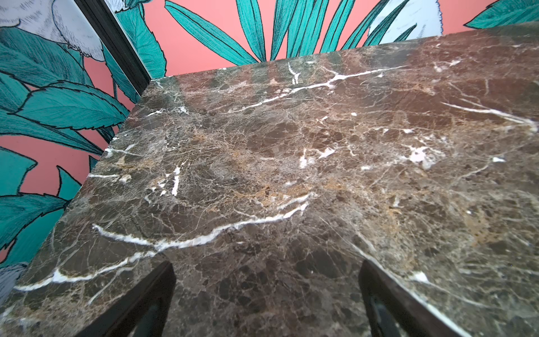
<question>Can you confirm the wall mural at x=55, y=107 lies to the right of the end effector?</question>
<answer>No.</answer>
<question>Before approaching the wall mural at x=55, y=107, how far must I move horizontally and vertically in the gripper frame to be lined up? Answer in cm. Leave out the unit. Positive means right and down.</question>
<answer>-29.2, -3.3</answer>
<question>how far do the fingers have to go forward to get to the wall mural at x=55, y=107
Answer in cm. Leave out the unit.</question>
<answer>21.4</answer>
